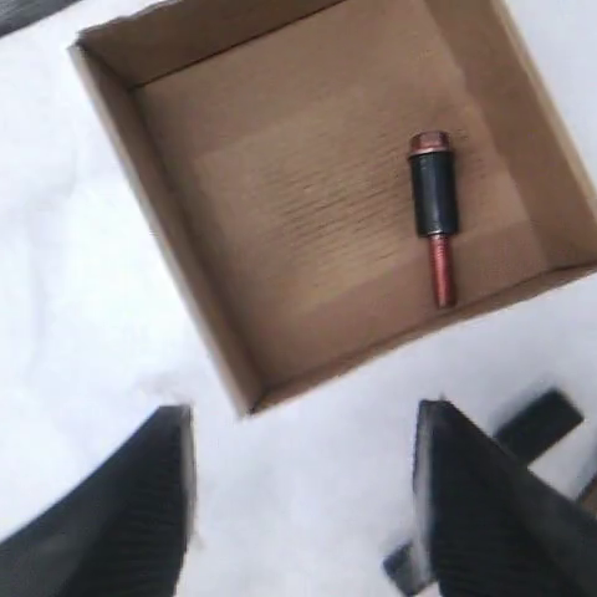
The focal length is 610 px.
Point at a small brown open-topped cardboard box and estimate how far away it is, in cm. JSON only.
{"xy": [299, 224], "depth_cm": 27.1}
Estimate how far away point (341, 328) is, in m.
0.269
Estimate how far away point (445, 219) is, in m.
0.261
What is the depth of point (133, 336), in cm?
26.9
